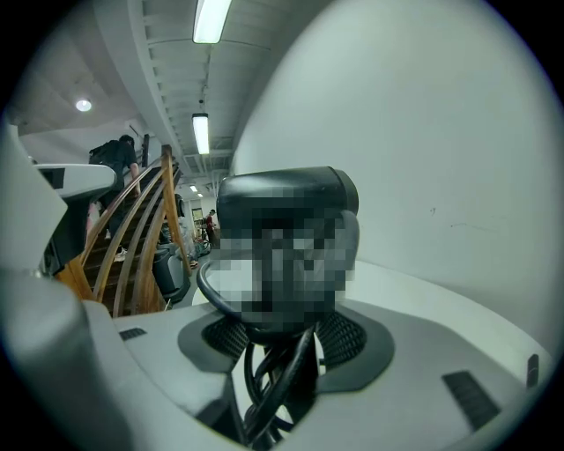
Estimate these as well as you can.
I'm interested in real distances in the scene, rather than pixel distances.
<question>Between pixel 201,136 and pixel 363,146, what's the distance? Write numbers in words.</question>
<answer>two hundred thirty-seven centimetres</answer>
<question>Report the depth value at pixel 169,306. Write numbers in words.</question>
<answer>one hundred twenty-seven centimetres</answer>
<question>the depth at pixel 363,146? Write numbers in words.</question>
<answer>forty centimetres</answer>
